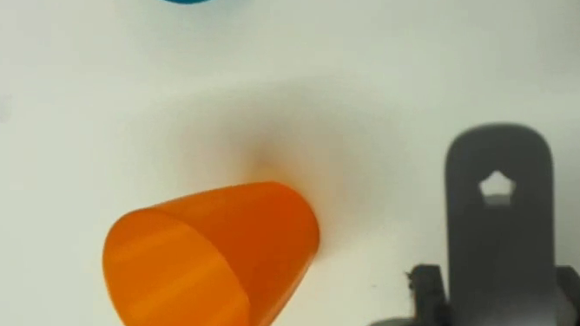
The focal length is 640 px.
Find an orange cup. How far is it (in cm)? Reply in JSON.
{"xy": [218, 286], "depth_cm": 32.3}
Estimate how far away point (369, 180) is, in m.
0.295
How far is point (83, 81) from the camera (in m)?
0.351
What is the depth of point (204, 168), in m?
0.336
